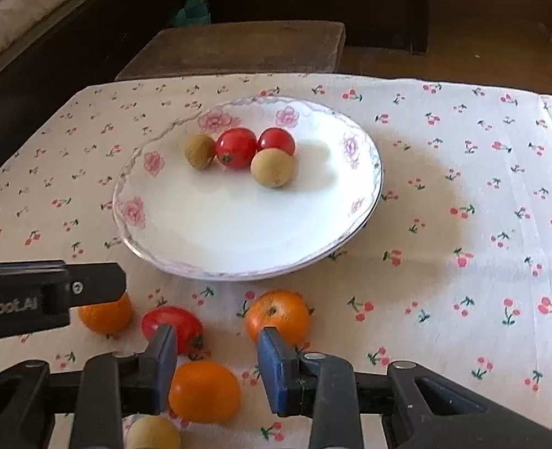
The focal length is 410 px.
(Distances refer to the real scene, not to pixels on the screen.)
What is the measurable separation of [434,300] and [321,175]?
124mm

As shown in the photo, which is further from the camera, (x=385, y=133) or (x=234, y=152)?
(x=385, y=133)

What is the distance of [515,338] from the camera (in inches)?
8.15

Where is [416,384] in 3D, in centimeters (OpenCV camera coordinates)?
(3.2, 3.4, 8.3)

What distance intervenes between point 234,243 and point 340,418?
0.207 meters

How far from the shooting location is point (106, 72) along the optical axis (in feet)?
2.011

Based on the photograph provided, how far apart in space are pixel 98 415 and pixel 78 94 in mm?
507

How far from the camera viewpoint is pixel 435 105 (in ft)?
1.183

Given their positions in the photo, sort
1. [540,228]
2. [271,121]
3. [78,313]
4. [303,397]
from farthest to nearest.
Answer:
[271,121]
[540,228]
[78,313]
[303,397]

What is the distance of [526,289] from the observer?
0.226 metres

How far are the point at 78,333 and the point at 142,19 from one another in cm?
66.4

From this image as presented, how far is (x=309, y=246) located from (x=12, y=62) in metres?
0.460

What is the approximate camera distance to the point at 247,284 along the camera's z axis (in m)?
0.256

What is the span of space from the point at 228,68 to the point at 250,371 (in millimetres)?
356

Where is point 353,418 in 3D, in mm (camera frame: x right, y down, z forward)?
(16, 36, 70)

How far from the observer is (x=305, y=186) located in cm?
29.9

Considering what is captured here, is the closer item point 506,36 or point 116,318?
point 116,318

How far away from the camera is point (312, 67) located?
43.2 centimetres

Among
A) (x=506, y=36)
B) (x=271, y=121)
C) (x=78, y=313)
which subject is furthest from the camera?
(x=506, y=36)

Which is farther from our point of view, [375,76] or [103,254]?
[375,76]

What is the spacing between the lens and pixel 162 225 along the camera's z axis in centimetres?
28.3

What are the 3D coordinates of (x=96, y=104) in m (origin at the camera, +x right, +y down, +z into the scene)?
(-0.209, -0.145, 0.443)

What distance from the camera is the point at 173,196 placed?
30.5 centimetres
